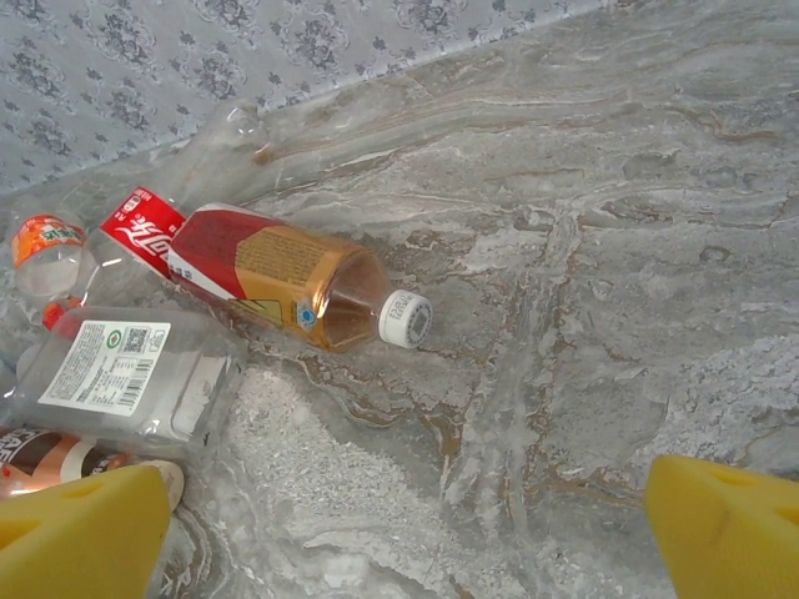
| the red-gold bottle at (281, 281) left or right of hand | left |
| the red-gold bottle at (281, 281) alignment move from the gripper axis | left 68 mm, down 36 mm |
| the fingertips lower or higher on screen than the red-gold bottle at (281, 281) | lower |
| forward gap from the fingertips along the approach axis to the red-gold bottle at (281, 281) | 185 mm |
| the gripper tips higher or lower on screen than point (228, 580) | higher |
